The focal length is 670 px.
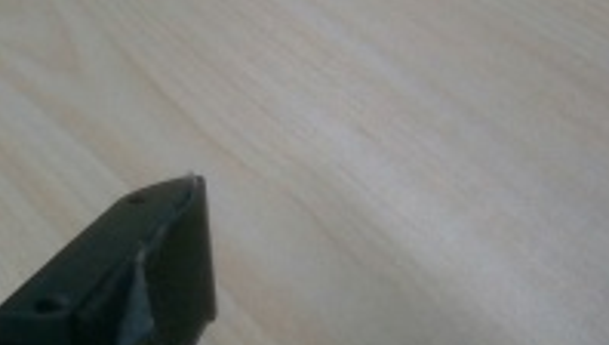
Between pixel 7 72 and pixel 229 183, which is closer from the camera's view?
pixel 229 183

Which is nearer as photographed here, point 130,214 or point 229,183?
point 130,214

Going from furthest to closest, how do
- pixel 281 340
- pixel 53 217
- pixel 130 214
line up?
pixel 53 217
pixel 281 340
pixel 130 214

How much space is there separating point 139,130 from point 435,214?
73 mm

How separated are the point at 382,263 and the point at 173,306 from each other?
5.8cm

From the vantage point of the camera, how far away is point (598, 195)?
13.0 cm

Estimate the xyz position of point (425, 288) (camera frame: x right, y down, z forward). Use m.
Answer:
(0.024, 0.023, 0.129)

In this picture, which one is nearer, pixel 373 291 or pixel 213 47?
pixel 373 291

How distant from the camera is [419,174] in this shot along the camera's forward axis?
14.2 cm

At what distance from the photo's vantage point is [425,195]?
139 mm

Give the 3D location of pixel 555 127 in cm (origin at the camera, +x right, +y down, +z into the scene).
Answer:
(5.5, -1.0, 13.9)

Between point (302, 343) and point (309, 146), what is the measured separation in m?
0.04

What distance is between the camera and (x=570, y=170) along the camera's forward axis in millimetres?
134

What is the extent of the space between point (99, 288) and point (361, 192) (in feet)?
0.26

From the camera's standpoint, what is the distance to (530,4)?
15.6 centimetres

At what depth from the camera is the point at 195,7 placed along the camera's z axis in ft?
0.59

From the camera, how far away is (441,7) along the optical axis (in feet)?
0.53

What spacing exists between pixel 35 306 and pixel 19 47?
0.447ft

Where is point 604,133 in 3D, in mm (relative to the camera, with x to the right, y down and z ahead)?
(64, -8, 136)

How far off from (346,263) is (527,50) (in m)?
0.07

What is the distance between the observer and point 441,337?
0.408 feet

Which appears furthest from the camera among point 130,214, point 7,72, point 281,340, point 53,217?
point 7,72

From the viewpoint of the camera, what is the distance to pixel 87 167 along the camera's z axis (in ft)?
0.54
